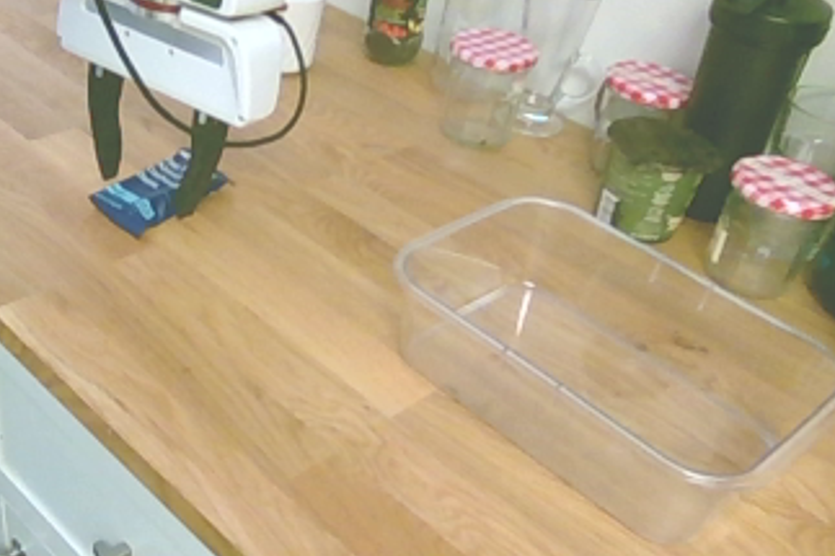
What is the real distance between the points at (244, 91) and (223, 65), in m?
0.03
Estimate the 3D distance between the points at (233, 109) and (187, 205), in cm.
10.5
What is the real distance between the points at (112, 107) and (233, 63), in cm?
14.8
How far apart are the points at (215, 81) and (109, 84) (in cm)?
11.8
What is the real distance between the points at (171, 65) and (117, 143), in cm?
11.4
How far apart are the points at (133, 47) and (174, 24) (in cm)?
4.6
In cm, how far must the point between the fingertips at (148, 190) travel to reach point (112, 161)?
4.1
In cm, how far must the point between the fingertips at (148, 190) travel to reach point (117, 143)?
4.8
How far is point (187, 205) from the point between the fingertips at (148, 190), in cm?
5.1
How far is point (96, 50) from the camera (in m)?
0.79
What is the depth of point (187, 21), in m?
0.72
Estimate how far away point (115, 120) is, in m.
0.83
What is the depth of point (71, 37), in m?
0.80
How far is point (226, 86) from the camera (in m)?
0.73
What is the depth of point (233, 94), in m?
0.72
